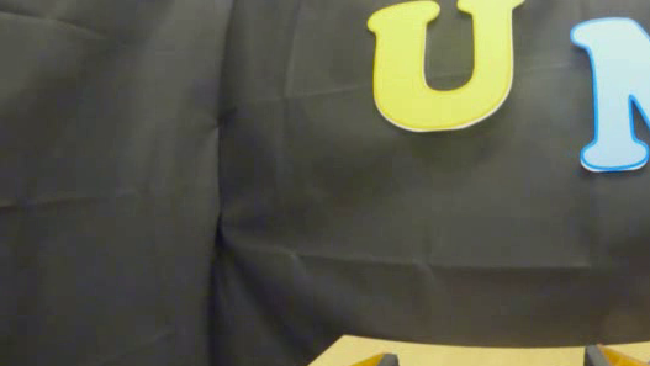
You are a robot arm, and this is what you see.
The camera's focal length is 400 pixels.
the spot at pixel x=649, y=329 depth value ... 520 mm
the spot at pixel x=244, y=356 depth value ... 1137 mm
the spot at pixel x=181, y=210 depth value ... 1113 mm
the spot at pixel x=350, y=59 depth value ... 915 mm
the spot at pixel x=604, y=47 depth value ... 564 mm
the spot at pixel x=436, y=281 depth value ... 771 mm
